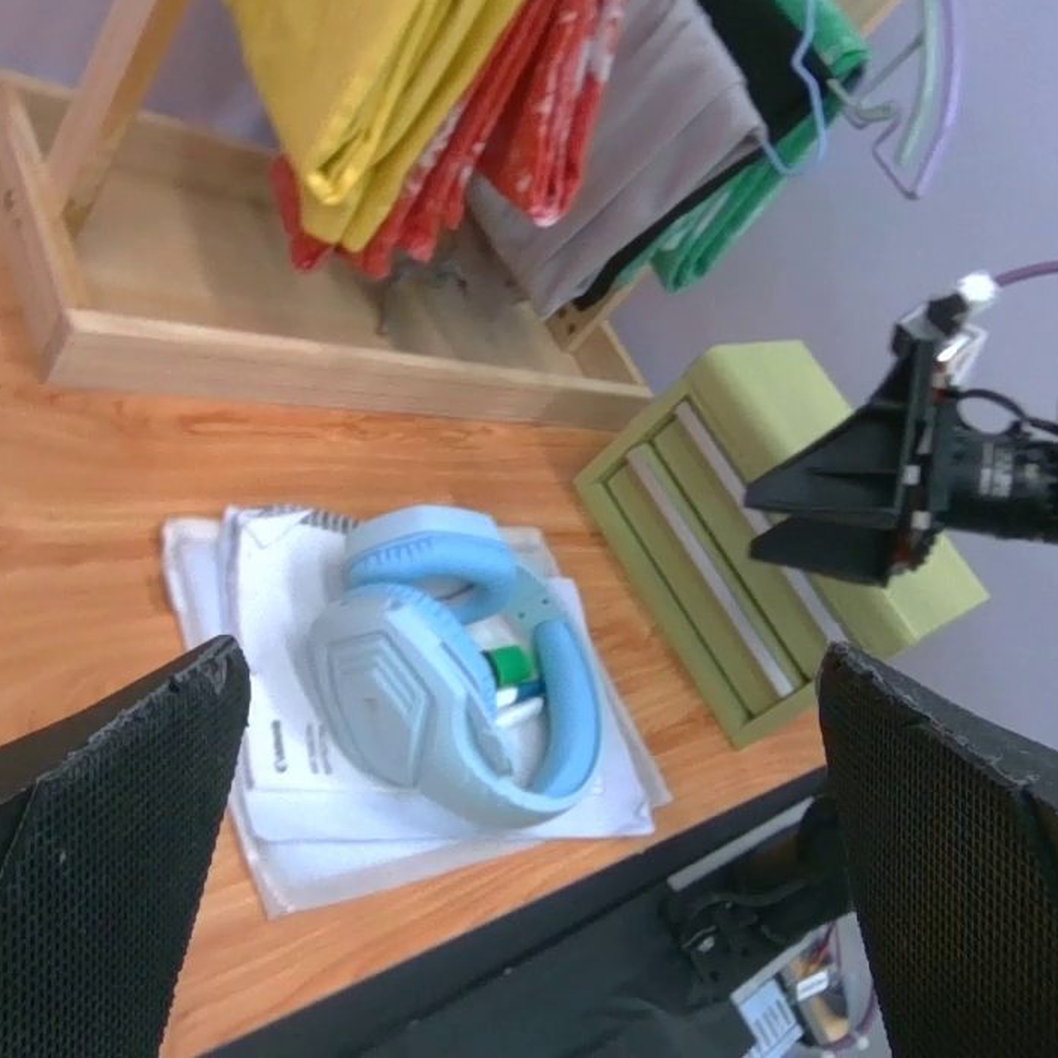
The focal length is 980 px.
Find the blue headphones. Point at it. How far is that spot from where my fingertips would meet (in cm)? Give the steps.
Where the fingertips would meet: pixel (530, 649), depth ≈ 14.9 cm
Blue headphones: pixel (396, 667), depth ≈ 51.9 cm
Forward = object depth - fingertip depth = 51.9 - 14.9 = 37.0 cm
Right of the fingertips ≈ -7.2 cm
Down from the fingertips ≈ 5.7 cm
Straight-line distance = √(forward² + right² + down²) = √(37.0² + (-7.2)² + 5.7²) = 38.1 cm
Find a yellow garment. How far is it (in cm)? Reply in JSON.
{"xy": [363, 40], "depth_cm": 50.0}
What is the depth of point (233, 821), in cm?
50.4
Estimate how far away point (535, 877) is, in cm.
60.7
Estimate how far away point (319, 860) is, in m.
0.519
